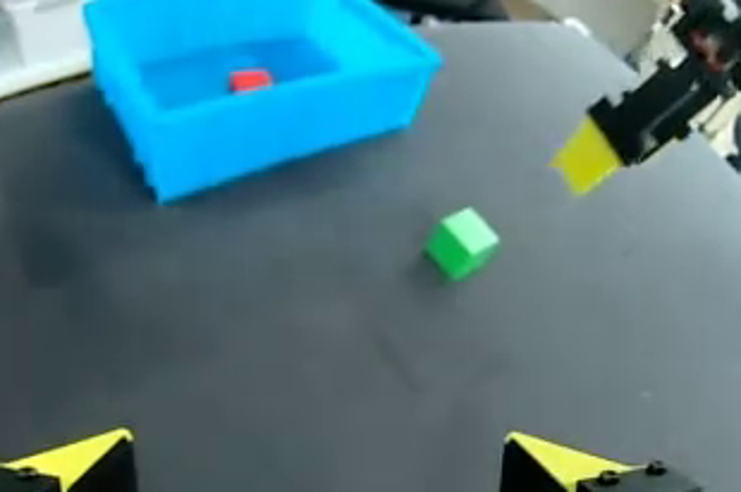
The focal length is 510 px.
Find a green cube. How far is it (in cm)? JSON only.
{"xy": [462, 242], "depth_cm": 30.3}
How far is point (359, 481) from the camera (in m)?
0.23
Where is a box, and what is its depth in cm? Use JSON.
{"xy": [252, 139], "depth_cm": 31.2}
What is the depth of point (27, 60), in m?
1.20
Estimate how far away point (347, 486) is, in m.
0.23
